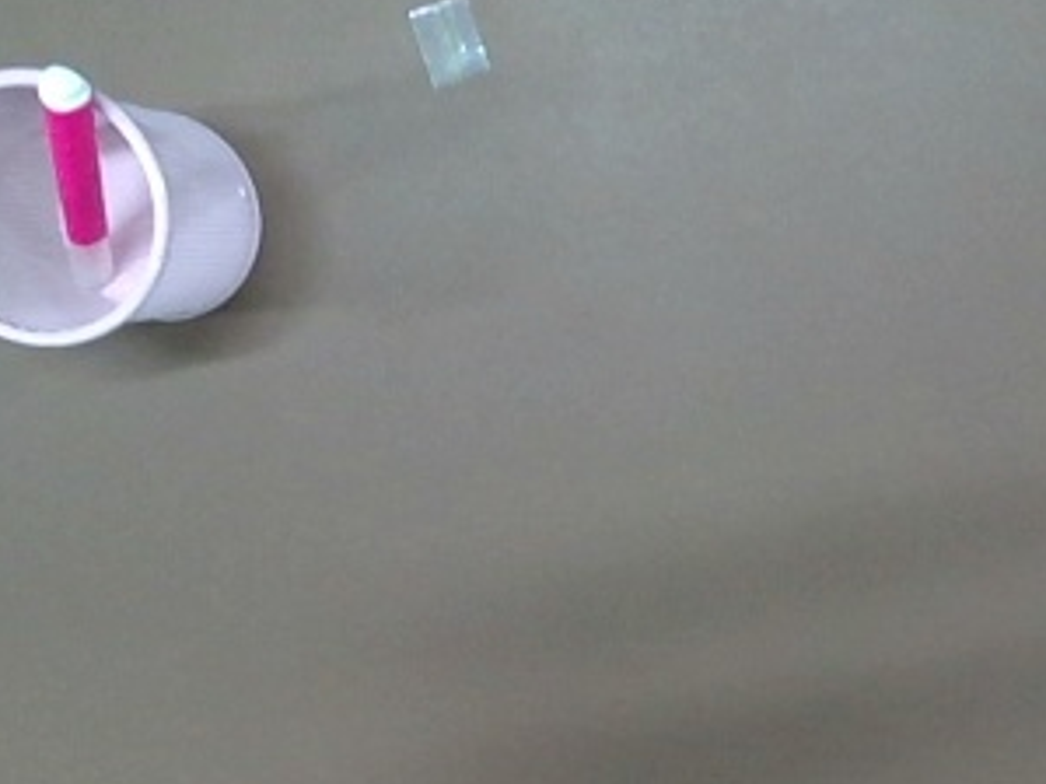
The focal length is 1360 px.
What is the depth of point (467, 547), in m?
0.572
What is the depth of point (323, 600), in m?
0.579
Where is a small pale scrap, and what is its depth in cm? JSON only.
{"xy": [446, 36], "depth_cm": 52.8}
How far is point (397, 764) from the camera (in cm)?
59.4
